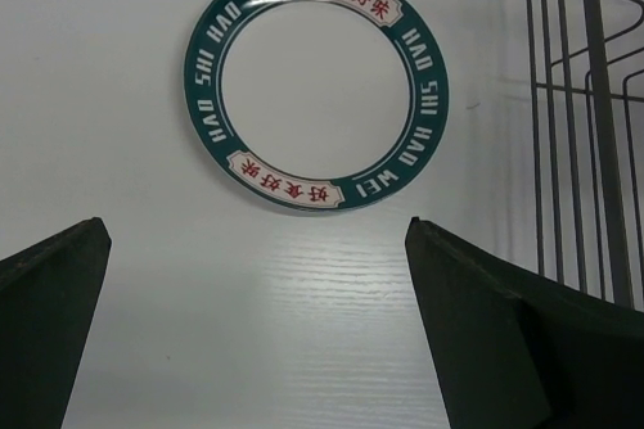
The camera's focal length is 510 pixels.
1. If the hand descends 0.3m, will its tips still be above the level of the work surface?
no
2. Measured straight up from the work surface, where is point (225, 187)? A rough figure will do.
0.00m
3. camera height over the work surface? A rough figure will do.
0.32m
